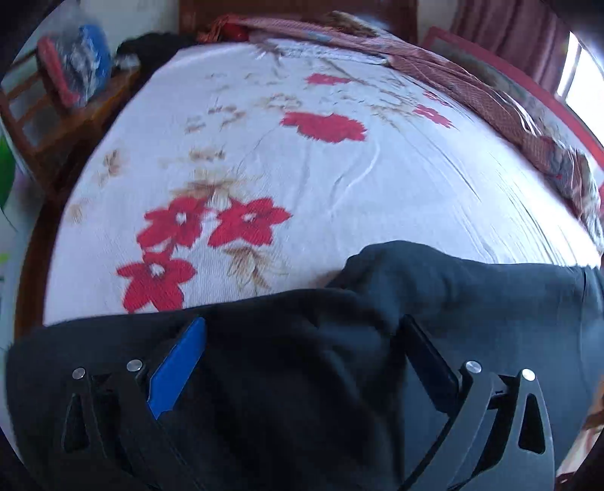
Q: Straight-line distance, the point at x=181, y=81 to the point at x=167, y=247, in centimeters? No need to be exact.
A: 45
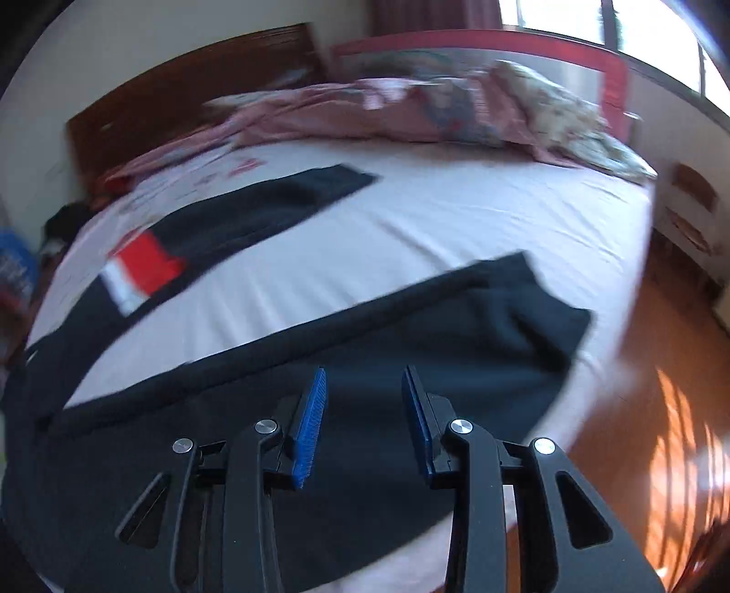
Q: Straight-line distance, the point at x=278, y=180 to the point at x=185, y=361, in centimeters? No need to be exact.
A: 31
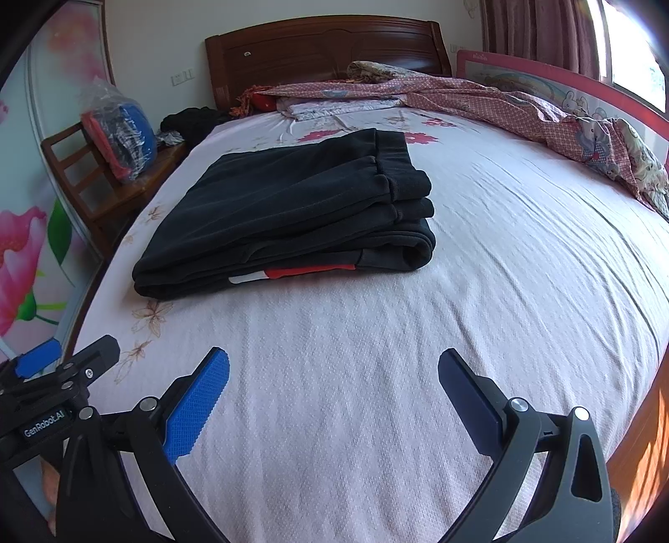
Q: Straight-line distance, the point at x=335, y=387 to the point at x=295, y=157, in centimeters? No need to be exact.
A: 27
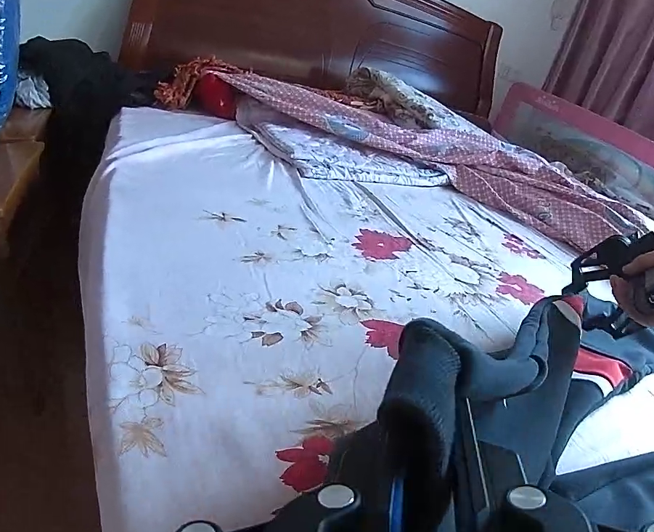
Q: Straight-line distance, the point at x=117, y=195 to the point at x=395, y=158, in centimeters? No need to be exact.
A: 78
